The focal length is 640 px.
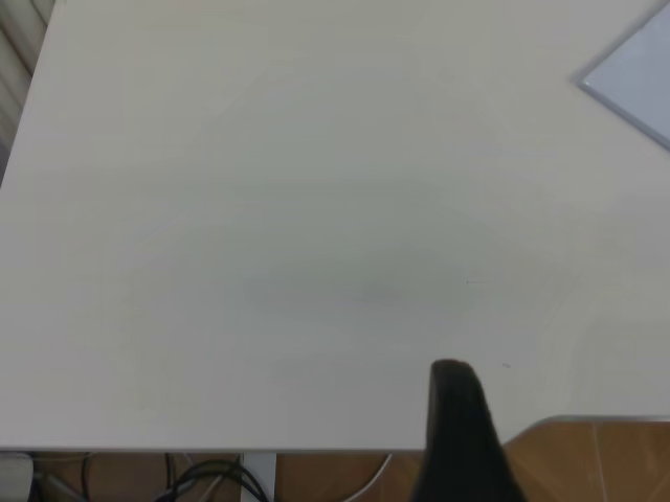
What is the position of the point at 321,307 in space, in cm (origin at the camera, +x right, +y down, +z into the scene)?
(-1.5, 3.7, 48.4)

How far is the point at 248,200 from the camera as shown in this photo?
0.527 m

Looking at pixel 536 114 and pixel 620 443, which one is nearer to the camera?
pixel 536 114

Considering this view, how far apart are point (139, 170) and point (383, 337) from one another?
9.83 inches

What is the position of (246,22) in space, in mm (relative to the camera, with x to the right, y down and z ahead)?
(-91, -224, 612)

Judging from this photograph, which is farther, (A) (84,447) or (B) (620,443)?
(B) (620,443)

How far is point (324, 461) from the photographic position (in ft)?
3.847

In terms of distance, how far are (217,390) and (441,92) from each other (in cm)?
32.1

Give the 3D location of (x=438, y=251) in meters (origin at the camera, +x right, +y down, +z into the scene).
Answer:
(0.075, -0.006, 0.503)

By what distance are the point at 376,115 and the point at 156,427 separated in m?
0.312

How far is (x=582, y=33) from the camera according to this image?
59.3cm

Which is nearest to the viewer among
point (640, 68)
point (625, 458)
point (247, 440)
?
point (247, 440)

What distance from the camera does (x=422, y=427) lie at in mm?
443

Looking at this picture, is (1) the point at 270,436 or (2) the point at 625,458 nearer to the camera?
(1) the point at 270,436

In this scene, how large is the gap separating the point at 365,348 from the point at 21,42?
565mm

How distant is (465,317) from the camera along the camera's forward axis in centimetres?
47.9

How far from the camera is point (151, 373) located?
1.525 ft

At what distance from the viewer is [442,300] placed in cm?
48.6

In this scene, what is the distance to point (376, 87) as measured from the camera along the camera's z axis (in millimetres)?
576

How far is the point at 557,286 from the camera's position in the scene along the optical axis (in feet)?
1.604

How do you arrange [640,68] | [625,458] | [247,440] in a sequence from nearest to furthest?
1. [247,440]
2. [640,68]
3. [625,458]

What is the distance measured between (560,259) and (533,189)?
0.065 m

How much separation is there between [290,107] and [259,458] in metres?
0.788
